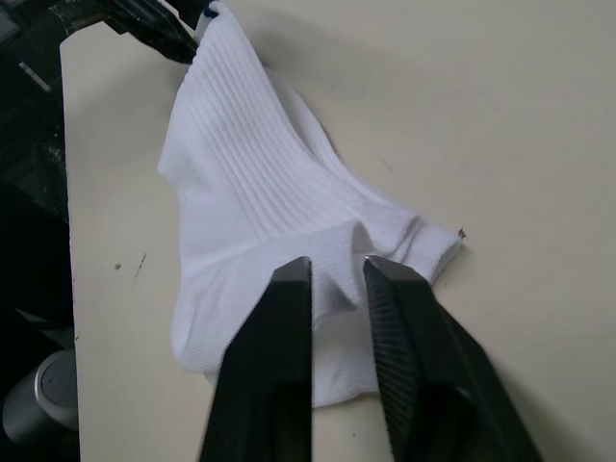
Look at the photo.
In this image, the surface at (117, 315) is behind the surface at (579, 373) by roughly 8.4cm.
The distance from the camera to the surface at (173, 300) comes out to 17.3cm.
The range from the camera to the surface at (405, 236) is 12.7cm.
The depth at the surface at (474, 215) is 13.3cm.
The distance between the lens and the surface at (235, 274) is 14.4cm.
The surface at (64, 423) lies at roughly 28.3cm from the camera.
